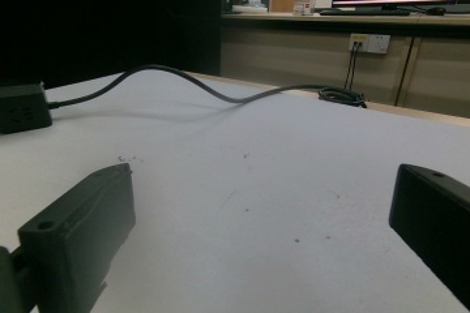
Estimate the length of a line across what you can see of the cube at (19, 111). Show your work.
Real span ≈ 5.7 cm
Endpoints: (14, 84), (23, 130)
Span in the image = √((23 - 14)² + (130 - 84)²) = 47 px
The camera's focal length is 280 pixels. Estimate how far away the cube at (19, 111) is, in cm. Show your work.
Distance = focal length · real span / span in the image = 280 · 5.7 / 47 = 34.0 cm
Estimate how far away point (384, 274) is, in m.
0.169
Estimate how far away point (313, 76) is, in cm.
155.1
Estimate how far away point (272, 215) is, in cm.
21.6
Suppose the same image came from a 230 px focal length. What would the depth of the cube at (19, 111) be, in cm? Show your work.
Distance = focal length · real span / span in the image = 230 · 5.7 / 47 = 27.9 cm
